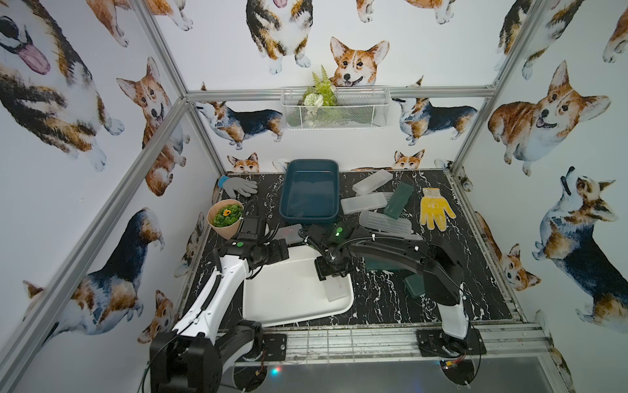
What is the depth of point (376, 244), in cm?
55.5
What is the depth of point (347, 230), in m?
0.620
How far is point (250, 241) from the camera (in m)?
0.639
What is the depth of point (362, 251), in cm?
56.4
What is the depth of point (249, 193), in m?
1.147
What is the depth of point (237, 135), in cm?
111.5
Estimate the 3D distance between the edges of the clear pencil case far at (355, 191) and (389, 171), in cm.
22.2
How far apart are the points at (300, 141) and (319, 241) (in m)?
0.637
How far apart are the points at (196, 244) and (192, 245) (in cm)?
4.0
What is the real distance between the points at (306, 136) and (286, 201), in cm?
31.5
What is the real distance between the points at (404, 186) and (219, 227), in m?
0.803
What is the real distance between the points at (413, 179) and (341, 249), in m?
0.764
